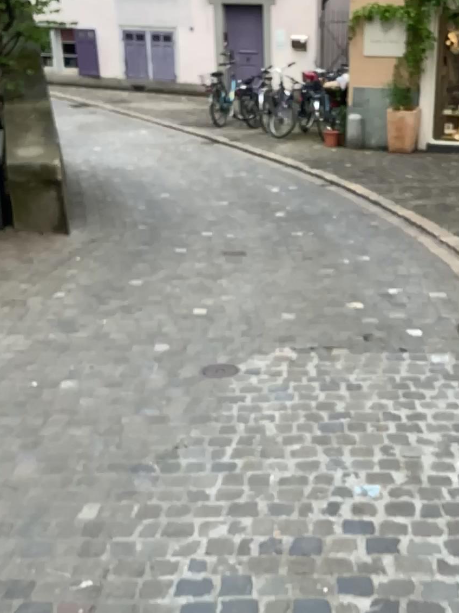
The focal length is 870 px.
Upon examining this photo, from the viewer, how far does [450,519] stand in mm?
2700

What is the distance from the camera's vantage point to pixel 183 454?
3230 millimetres

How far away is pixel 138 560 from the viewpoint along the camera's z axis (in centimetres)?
259

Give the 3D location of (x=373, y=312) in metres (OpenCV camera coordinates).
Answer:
(0.81, 0.03, 4.88)

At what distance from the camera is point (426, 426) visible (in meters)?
3.37

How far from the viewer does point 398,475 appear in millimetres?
2999

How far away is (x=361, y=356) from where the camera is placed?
4.16 m

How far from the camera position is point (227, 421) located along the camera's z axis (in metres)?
3.50

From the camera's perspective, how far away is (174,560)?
8.46 ft

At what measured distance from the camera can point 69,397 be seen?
379 centimetres

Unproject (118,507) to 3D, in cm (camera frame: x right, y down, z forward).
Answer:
(-36, 65, 288)
